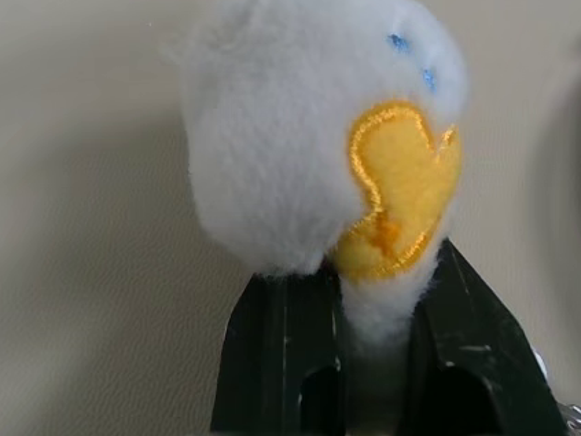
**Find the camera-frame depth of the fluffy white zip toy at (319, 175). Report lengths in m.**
About 0.064 m.

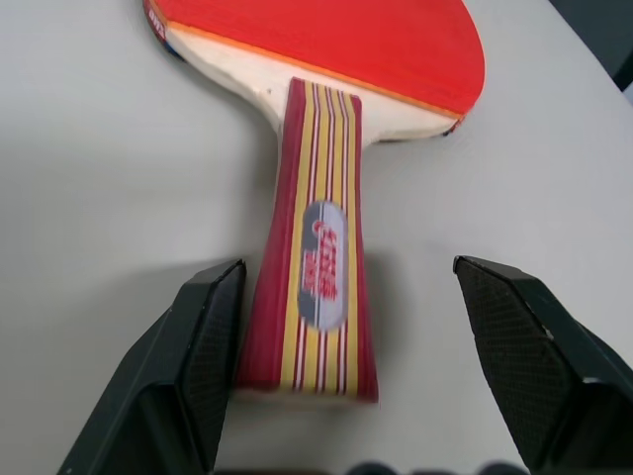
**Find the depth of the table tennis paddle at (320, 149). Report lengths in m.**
About 0.113 m.

